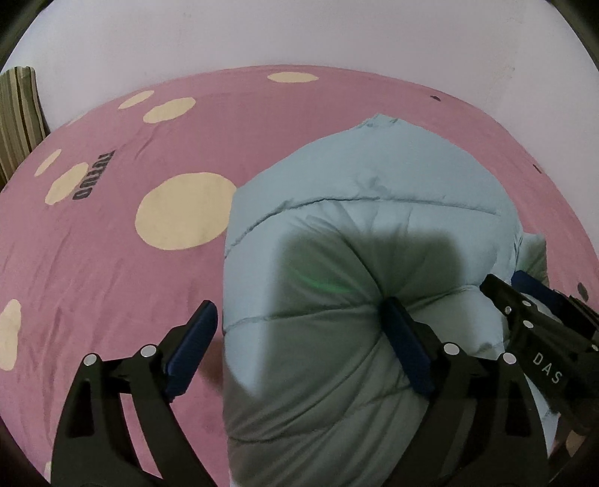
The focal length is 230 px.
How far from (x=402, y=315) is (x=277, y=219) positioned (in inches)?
2.83

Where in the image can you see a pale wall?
[300, 34]

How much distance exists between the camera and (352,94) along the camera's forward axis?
1.114ft

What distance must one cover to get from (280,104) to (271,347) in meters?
0.332

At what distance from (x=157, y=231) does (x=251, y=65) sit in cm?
54.9

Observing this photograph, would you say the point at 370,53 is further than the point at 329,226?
Yes

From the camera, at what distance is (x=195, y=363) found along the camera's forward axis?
0.082 m

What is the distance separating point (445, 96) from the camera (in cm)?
46.0

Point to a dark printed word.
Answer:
(90, 180)

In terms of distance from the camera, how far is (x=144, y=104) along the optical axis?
1.165ft

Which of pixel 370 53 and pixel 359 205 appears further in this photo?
pixel 370 53

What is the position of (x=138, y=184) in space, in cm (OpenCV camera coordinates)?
(-17.7, -6.6, 20.3)

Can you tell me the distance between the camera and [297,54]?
443 millimetres

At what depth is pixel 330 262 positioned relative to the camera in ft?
0.308

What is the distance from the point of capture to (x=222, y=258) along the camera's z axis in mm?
159

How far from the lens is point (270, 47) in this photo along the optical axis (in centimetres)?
42.9

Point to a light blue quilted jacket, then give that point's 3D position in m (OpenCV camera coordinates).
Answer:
(374, 224), at (0.034, -0.008, 0.097)

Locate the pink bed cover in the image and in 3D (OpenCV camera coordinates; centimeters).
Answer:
[112,281], at (-15.1, 3.0, 13.9)

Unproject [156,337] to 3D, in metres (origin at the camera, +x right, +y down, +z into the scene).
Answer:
(-0.093, 0.062, 0.121)

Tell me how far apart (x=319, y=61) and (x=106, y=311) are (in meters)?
0.665

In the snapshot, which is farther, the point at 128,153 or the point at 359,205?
the point at 128,153
